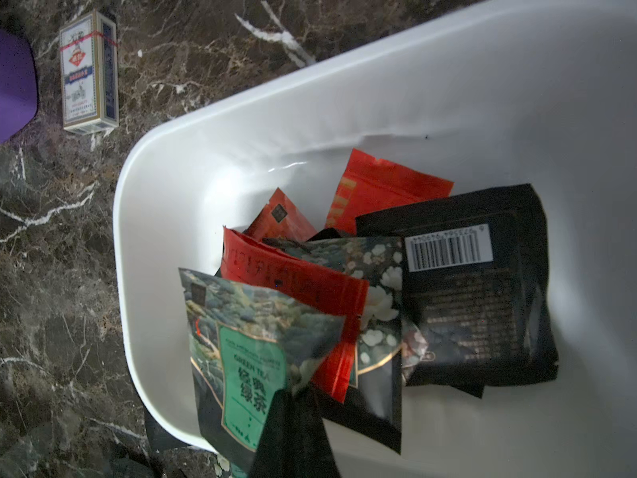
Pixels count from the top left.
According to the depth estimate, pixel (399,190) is 145 mm from the camera.
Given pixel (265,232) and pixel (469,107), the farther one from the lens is pixel (265,232).
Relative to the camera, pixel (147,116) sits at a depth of 226 mm.
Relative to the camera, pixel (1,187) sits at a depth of 315 mm.
